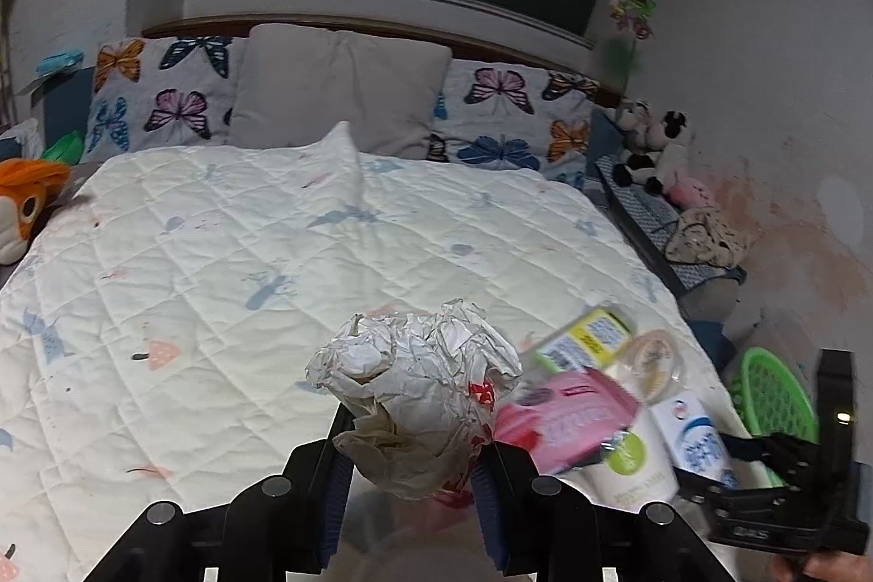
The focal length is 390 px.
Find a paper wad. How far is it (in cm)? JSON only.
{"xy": [420, 381], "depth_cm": 9.6}
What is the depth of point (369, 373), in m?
0.098
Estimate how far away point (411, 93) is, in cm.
97.6
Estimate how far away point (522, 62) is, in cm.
108.1
